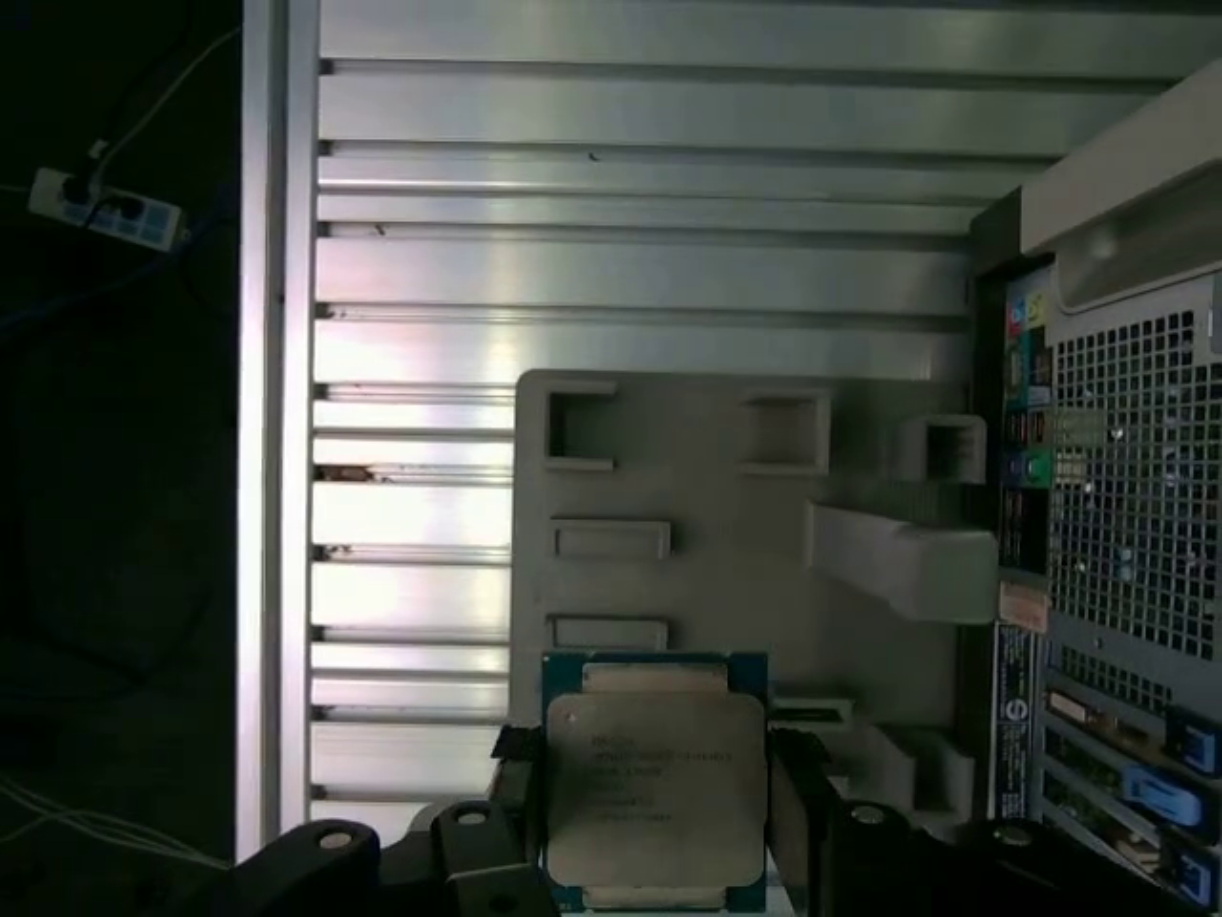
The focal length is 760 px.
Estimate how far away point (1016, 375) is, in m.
0.336
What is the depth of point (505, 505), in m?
0.367
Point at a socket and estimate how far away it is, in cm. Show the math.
Location: (159, 228)
Edge pixels: (101, 234), (114, 188)
Size in the image = √((114 − 101)² + (234 − 188)²) = 48 px
True size ≈ 7.2 cm
Depth = focal length × true size ÷ size in the image = 760 × 7.2 ÷ 48 = 114.0 cm
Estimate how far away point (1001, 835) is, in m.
0.103
